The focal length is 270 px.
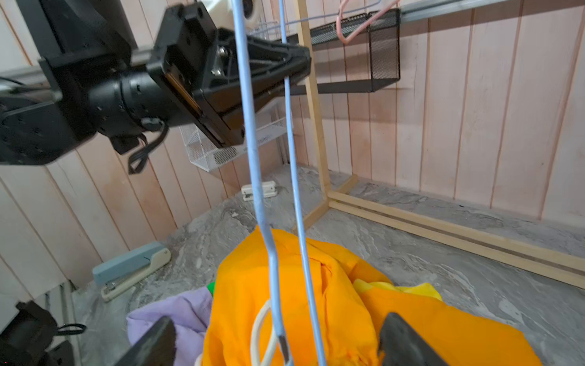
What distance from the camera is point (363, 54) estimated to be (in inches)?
26.31

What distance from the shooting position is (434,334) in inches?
9.38

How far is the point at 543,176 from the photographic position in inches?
20.32

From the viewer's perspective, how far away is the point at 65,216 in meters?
0.61

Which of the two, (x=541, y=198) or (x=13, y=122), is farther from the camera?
(x=541, y=198)

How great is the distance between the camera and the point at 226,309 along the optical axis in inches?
10.48

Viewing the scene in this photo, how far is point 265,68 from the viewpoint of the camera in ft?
0.65

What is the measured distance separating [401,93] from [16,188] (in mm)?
882

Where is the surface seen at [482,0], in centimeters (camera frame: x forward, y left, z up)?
(45.1, -31.4, 28.2)

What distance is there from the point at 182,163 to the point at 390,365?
0.78 meters

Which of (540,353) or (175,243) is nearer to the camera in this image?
(540,353)

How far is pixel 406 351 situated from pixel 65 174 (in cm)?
76.3

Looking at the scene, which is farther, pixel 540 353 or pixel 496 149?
pixel 496 149

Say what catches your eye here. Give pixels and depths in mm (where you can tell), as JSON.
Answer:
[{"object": "light blue hanger", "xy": [245, 109]}, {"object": "orange shorts", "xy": [450, 339], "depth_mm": 233}, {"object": "white drawstring", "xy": [257, 339]}]

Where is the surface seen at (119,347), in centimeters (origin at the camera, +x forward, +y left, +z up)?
(45.4, 30.3, -26.8)

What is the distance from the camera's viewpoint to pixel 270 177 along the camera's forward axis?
944mm

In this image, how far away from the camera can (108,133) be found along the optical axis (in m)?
0.24

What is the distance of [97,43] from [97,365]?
0.48 m
